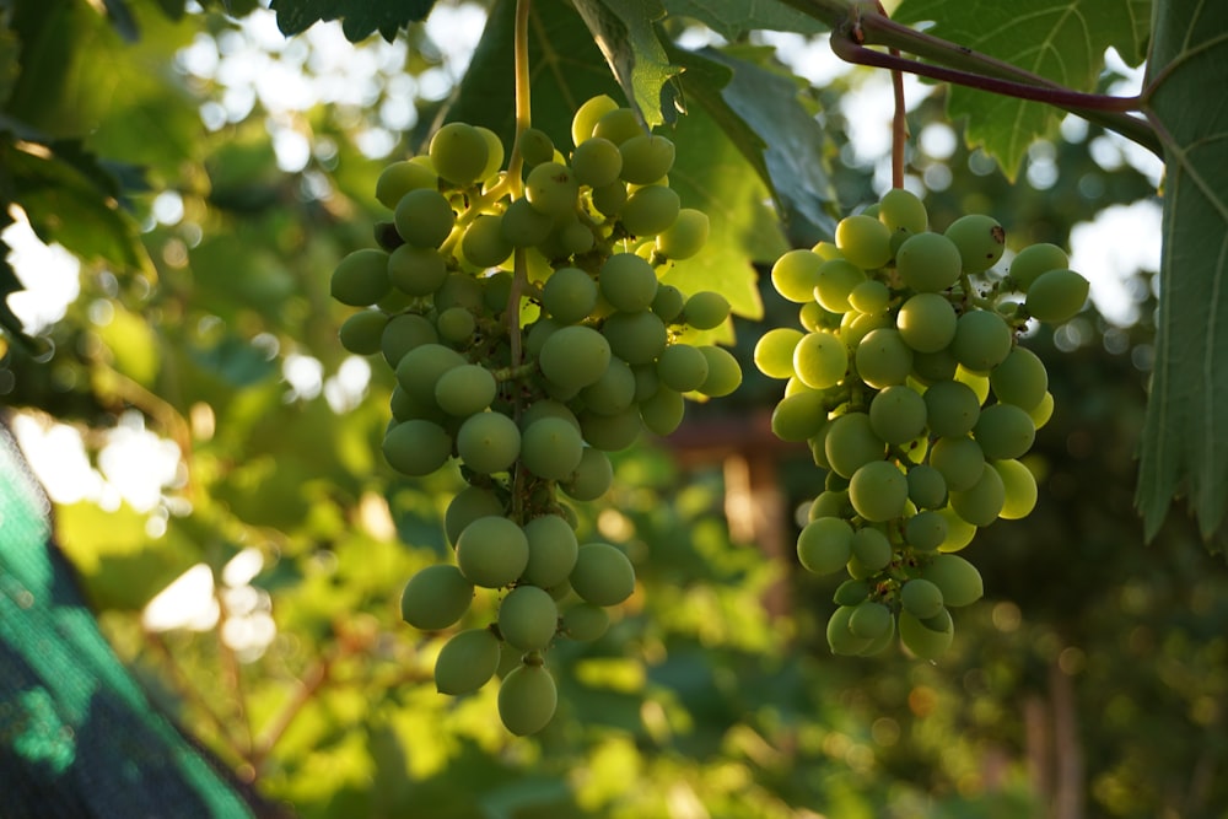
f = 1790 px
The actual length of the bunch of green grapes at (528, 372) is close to 16.4 centimetres.
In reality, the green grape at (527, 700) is 1.5 centimetres wide.
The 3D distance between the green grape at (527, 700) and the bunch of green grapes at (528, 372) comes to 8.4 centimetres.
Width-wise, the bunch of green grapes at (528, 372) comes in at 10.4 centimetres.
